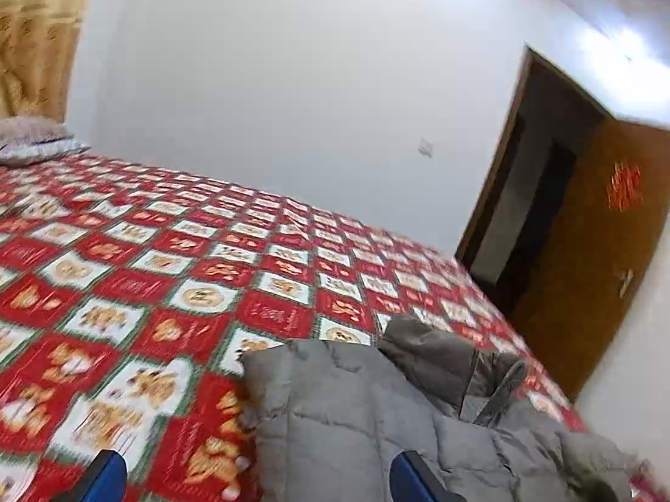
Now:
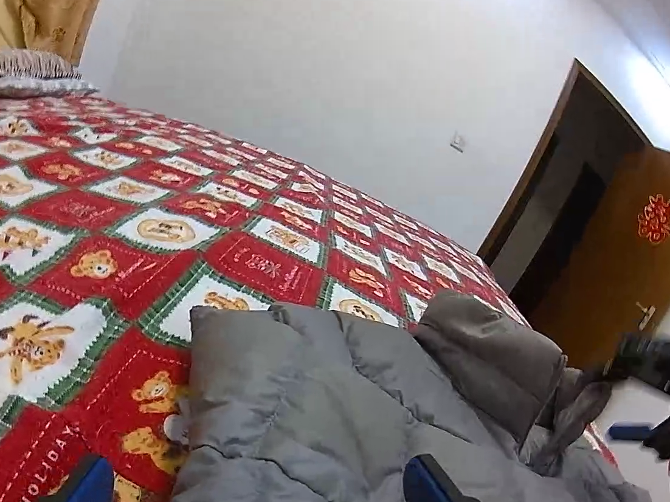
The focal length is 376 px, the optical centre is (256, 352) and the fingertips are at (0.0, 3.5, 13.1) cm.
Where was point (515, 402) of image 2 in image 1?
[449, 383]
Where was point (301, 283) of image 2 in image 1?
[299, 323]
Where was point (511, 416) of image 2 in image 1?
[448, 393]
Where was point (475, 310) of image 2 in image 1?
[415, 326]
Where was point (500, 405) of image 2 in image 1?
[441, 387]
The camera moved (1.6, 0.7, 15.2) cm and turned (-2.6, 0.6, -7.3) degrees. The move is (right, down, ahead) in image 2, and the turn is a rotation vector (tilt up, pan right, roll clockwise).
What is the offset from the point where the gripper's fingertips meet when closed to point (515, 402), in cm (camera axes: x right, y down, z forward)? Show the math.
Match in image 1: (449, 383)
Lens distortion: too large to triangulate
Depth by eye ≈ 21.8 cm
Right of the camera ≈ 18.3 cm
Down from the camera ≈ 3.5 cm
Offset = (right, down, depth) − fingertips = (18.3, 3.5, 21.8) − (0.0, 3.5, 13.1) = (18.3, 0.0, 8.7) cm
Would the fingertips close on that exact spot? no
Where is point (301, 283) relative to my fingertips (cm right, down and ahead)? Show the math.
Match in image 1: (299, 323)
Lens distortion: too large to triangulate
Depth by eye ≈ 30.8 cm
Right of the camera = (x − centre x) × depth / focal length = (301 − 256) × 30.8 / 376 = 3.7 cm
Down from the camera = (y − centre y) × depth / focal length = (283 − 352) × 30.8 / 376 = -5.7 cm
Offset = (right, down, depth) − fingertips = (3.7, -5.7, 30.8) − (0.0, 3.5, 13.1) = (3.7, -9.2, 17.7) cm
Would the fingertips close on that exact spot? no
